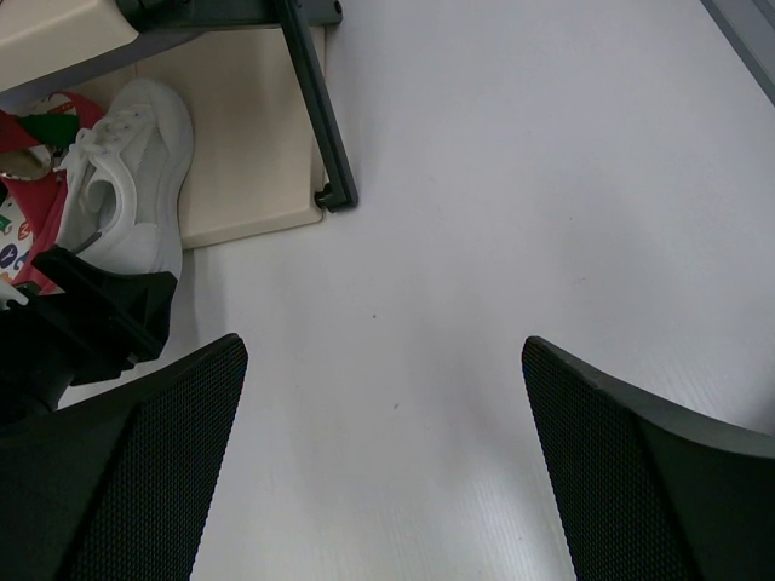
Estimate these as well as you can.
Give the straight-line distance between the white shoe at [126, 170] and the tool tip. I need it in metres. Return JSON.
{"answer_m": 0.329}
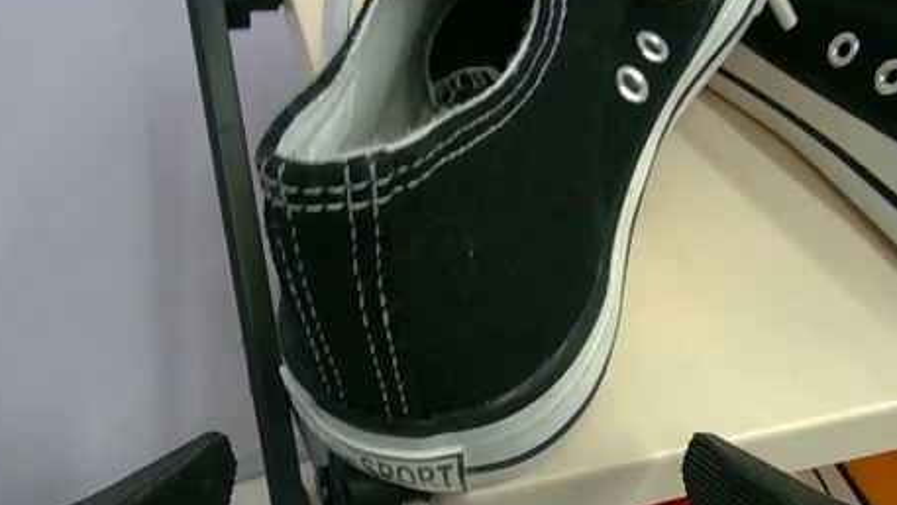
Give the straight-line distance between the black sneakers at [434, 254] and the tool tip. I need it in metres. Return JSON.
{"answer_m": 0.048}
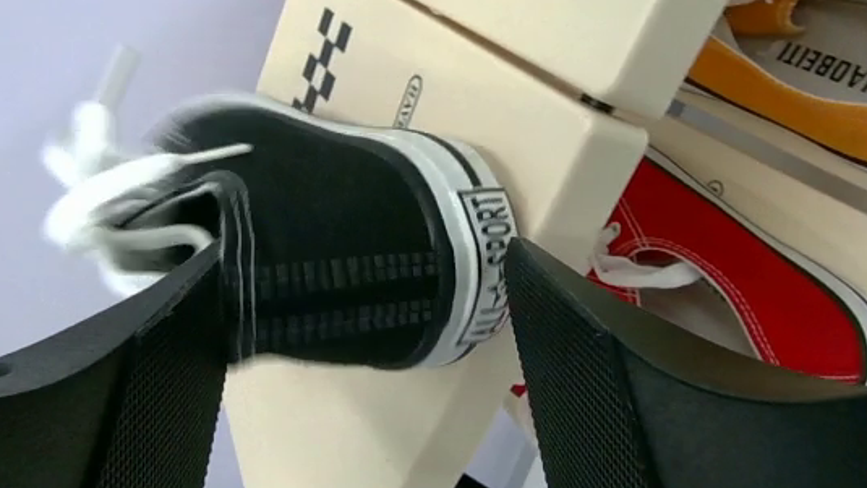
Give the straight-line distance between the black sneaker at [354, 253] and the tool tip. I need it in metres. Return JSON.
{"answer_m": 0.008}
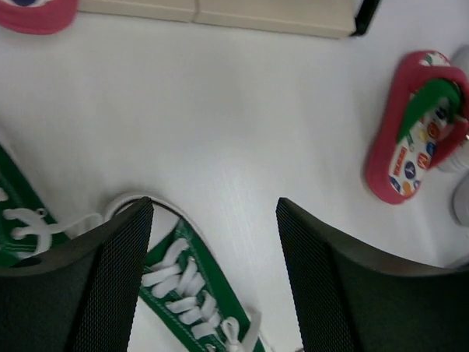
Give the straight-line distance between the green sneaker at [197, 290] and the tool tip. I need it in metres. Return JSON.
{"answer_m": 0.168}
